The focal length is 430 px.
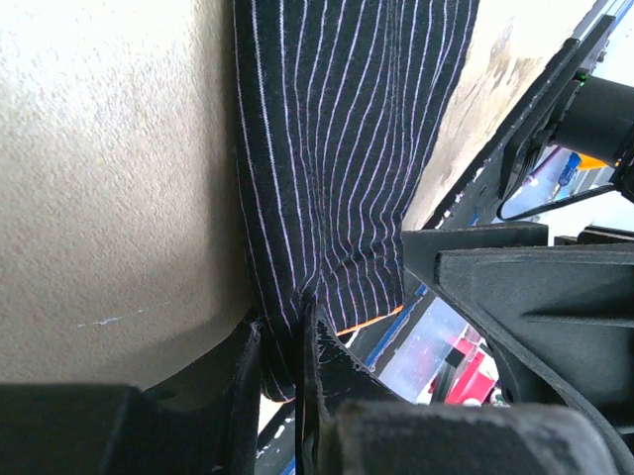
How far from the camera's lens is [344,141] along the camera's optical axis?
129mm

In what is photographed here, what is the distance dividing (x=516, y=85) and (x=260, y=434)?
0.270 m

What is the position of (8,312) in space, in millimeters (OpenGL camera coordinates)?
(-57, -14, -77)

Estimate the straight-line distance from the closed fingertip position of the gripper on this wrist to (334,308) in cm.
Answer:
1.5

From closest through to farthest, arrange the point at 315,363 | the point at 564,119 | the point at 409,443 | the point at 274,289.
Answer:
the point at 409,443 < the point at 315,363 < the point at 274,289 < the point at 564,119

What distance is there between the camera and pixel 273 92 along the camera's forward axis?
96 mm

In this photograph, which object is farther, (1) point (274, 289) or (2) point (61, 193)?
(1) point (274, 289)

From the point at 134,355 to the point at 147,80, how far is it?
7.0 cm

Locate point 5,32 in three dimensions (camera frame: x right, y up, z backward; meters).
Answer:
(-0.042, 0.028, -0.057)

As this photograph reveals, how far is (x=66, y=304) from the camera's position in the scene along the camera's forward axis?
0.282 ft

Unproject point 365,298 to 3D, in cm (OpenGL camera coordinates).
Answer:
(1.8, -2.3, -16.3)

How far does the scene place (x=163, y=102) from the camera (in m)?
0.082

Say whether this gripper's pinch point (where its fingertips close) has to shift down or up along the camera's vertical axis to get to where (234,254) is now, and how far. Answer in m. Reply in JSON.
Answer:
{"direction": "up", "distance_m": 0.021}

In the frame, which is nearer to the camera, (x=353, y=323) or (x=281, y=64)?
(x=281, y=64)

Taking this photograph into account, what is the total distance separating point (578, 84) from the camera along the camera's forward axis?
35.6cm

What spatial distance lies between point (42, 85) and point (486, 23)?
18.6 cm

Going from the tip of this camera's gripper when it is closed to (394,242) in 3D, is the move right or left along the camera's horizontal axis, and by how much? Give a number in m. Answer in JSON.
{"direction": "right", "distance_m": 0.040}

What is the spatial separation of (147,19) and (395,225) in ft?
0.397

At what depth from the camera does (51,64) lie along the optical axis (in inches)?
2.49

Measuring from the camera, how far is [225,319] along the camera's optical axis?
0.136 m

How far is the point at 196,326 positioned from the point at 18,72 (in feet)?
0.270

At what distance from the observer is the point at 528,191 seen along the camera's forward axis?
491 millimetres

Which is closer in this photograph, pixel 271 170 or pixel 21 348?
pixel 21 348

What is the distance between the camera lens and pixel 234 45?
88mm

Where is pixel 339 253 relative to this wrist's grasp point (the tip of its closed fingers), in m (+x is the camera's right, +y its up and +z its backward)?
(0.017, 0.021, 0.000)

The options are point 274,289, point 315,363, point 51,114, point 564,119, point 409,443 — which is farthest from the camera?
point 564,119
